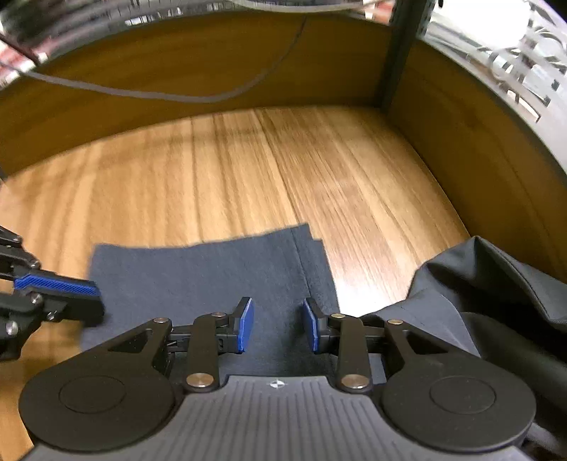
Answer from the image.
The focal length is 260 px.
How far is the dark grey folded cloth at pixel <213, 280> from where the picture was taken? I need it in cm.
18 centimetres
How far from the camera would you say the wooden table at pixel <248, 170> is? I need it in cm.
24 centimetres
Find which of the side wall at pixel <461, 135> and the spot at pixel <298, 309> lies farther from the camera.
the side wall at pixel <461, 135>
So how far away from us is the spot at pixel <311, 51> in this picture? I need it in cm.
25 centimetres
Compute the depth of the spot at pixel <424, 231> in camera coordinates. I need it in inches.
9 inches
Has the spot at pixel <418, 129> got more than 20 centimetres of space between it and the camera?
yes
